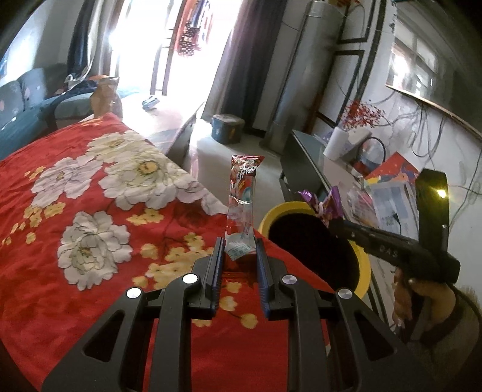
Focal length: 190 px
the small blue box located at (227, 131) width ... 12.4 inches
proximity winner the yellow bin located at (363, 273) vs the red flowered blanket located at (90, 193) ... the red flowered blanket
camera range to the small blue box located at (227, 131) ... 67.3 inches
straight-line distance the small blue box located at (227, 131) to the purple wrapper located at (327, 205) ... 64.9 inches
